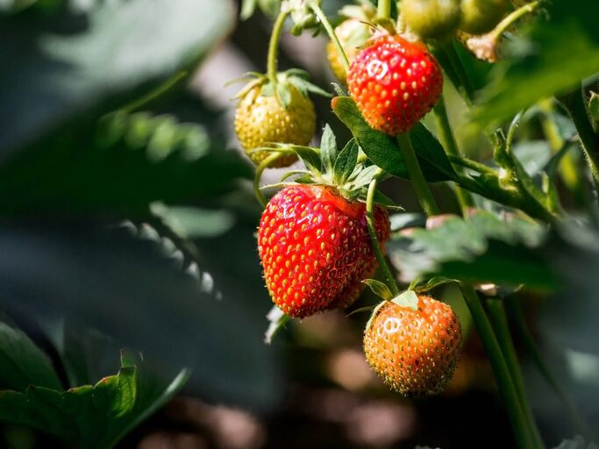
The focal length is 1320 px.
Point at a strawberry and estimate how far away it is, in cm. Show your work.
Location: (321, 232)
Edges: (298, 317), (351, 141)
Size in pixels = √((351 - 298)² + (317 - 141)²) = 184 px
True size ≈ 4.4 cm
Distance = focal length × true size / size in pixels = 1320 × 4.4 / 184 = 31.6 cm
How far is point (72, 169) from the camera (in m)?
0.176
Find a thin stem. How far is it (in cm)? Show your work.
Location: (375, 238)
Edges: (370, 181), (394, 295)
Size in pixels = √((394 - 370)² + (295 - 181)²) = 116 px
True size ≈ 2.7 cm
Distance = focal length × true size / size in pixels = 1320 × 2.7 / 116 = 30.7 cm
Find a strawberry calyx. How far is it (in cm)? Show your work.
Location: (335, 168)
Edges: (258, 149), (400, 209)
Size in pixels = √((400 - 258)² + (209 - 149)²) = 154 px
True size ≈ 3.7 cm
Distance = focal length × true size / size in pixels = 1320 × 3.7 / 154 = 31.7 cm
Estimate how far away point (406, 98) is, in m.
0.279
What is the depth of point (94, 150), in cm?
17.8
